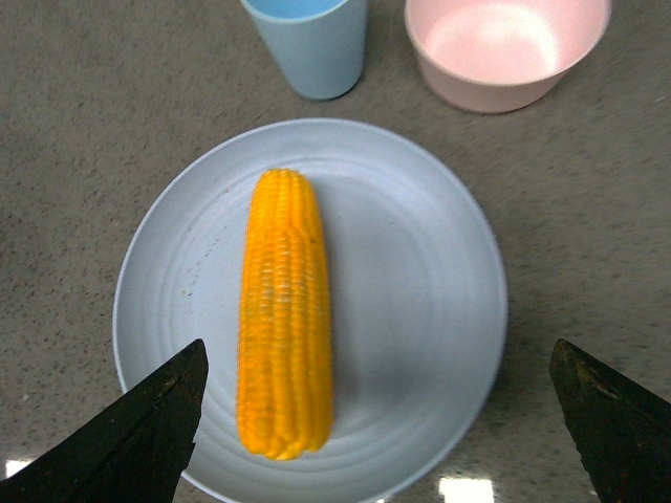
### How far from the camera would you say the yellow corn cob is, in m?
~0.194 m

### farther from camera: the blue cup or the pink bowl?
The pink bowl

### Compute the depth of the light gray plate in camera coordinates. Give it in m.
~0.246 m

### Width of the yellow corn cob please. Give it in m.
~0.046 m

